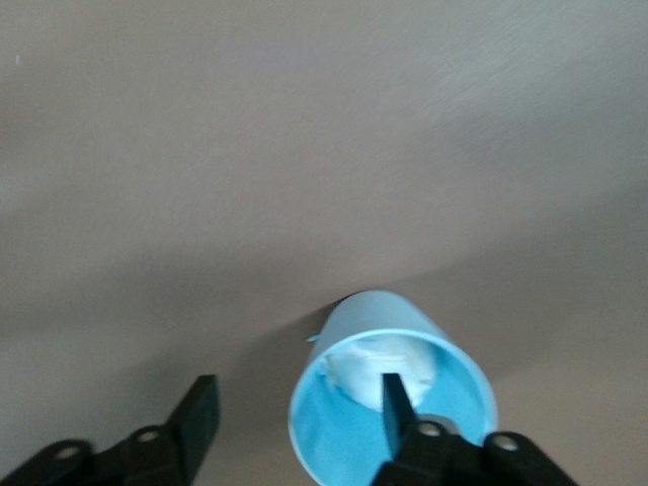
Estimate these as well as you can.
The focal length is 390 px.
- Would the gripper have to move left or right to meet the sky blue cup?
- Right
- From what the wrist cam shows, up or down to be dead-on the sky blue cup?
- Down
